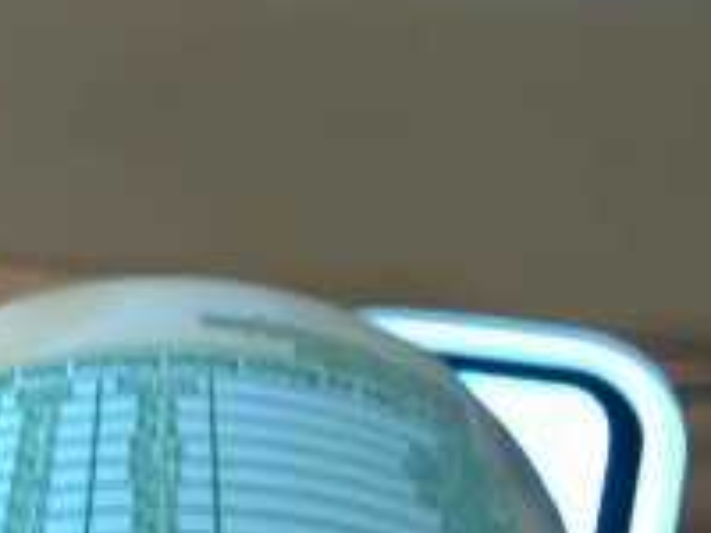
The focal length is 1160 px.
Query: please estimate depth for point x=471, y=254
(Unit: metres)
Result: ~0.345 m.
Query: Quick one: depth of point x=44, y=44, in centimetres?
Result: ~33.2 cm.
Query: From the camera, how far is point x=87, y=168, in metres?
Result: ~0.373 m.
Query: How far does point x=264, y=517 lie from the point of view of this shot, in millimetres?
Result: ~71 mm.
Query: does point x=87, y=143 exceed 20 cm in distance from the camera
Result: Yes.
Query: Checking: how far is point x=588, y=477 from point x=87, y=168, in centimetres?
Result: ~20.5 cm.
